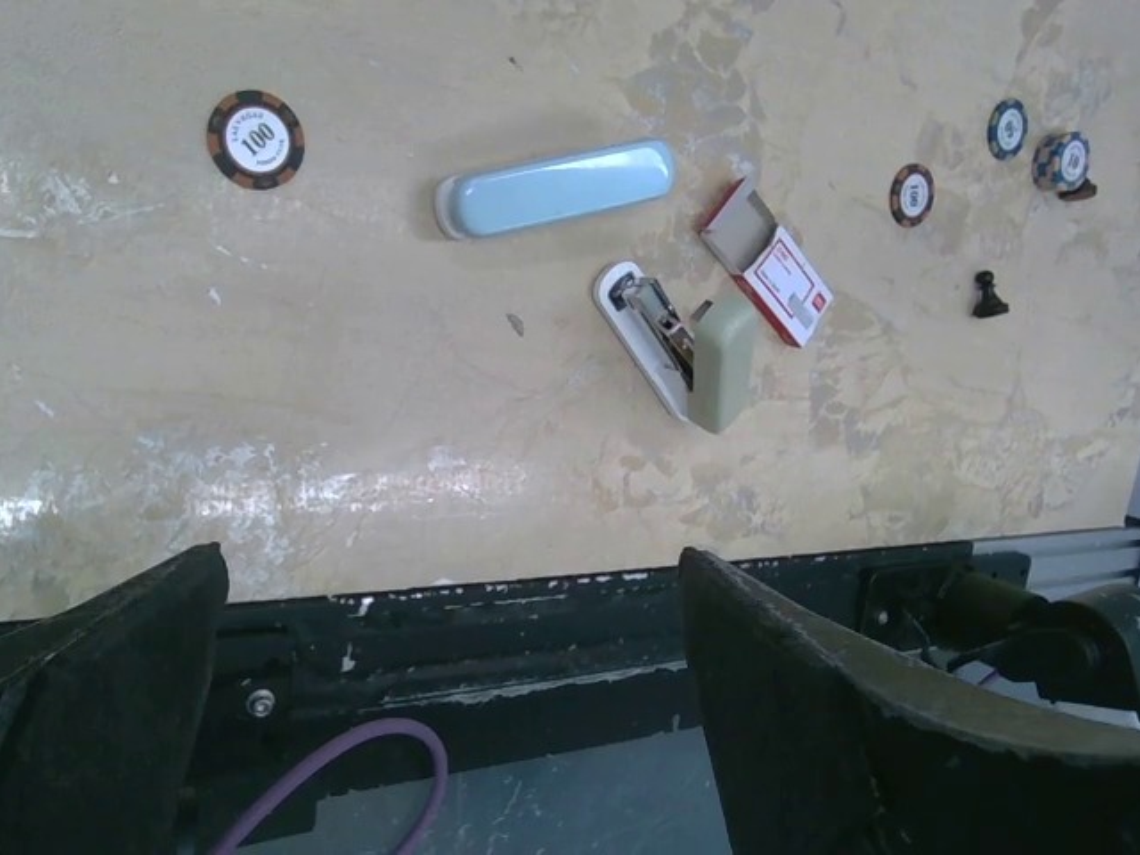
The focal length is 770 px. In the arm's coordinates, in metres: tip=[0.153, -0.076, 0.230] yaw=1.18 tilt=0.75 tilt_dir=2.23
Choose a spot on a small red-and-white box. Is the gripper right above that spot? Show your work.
Small red-and-white box: at (745, 236)
Spot straight below the gripper: (262, 392)
Offset right in the picture ≈ 0.274 m
Offset up in the picture ≈ 0.076 m
Picture right, in the arm's axes = (cos(yaw), sin(yaw)) = (cos(1.18), sin(1.18)) = (0.381, 0.925)
Picture up, in the arm's axes = (-sin(yaw), cos(yaw)) = (-0.925, 0.381)
Move = offset right × picture right + offset up × picture up = 0.274 × (0.381, 0.925) + 0.076 × (-0.925, 0.381) = (0.034, 0.282) m
Target = tip + move = (0.153, -0.076) + (0.034, 0.282) = (0.187, 0.206) m
Length of the move = √(0.034² + 0.282²) = 0.284 m
Lined up (within 0.02 m)? 0.284 ≥ 0.02, so no
